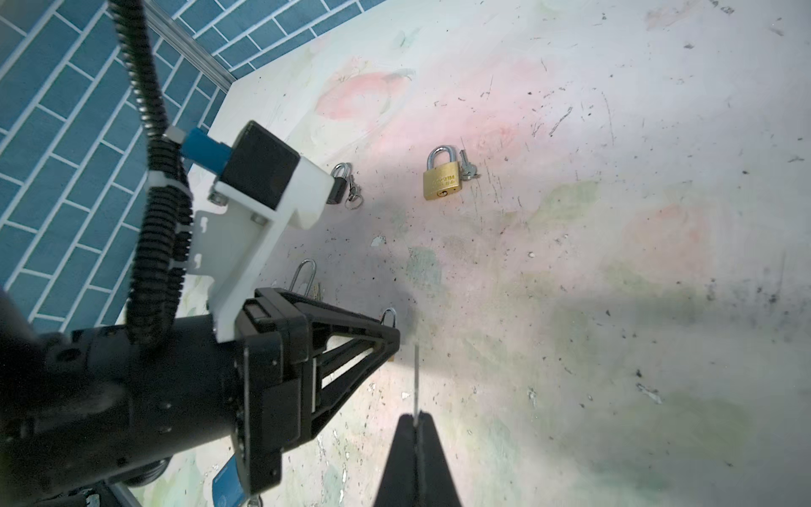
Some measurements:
What's the brass padlock at (440, 178)'s width?
[1] 2 cm
[2] 3 cm
[2] 3 cm
Tell me: the brass padlock at (440, 178) or the black padlock at (342, 170), which is nearer the camera?
[1] the black padlock
[2] the brass padlock
[2] the brass padlock
